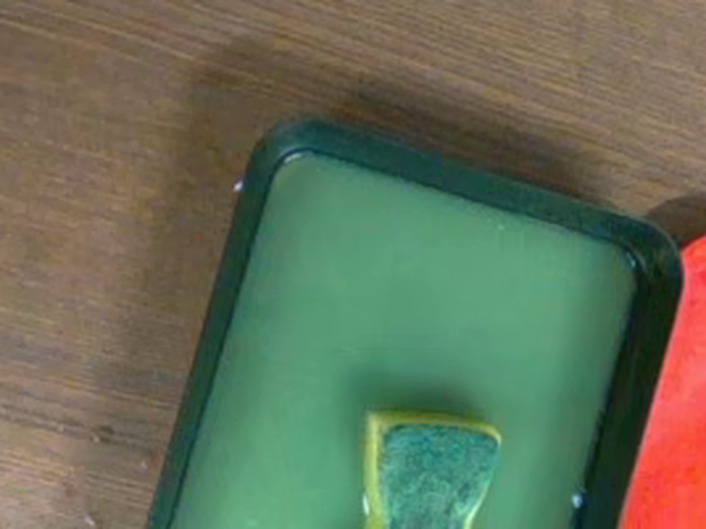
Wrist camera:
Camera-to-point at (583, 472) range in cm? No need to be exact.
38
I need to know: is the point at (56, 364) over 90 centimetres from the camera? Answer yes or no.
no
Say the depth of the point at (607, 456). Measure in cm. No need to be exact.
37
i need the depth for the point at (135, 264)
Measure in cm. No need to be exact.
38
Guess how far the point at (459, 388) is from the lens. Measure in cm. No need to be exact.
38
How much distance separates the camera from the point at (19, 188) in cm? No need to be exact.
38
